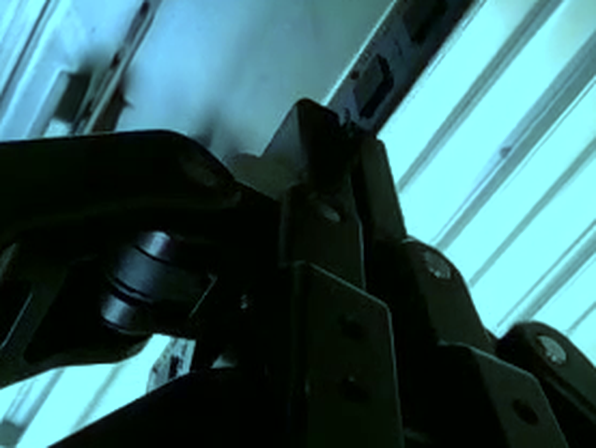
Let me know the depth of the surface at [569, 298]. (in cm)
It's about 27 cm away.
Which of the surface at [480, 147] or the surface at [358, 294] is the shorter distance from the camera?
The nearer one is the surface at [358, 294].
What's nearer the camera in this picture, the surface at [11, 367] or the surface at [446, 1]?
That's the surface at [11, 367].
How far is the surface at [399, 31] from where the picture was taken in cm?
It's 15 cm away.
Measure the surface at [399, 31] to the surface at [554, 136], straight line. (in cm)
approx 10 cm
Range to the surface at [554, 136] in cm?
The depth is 24 cm.
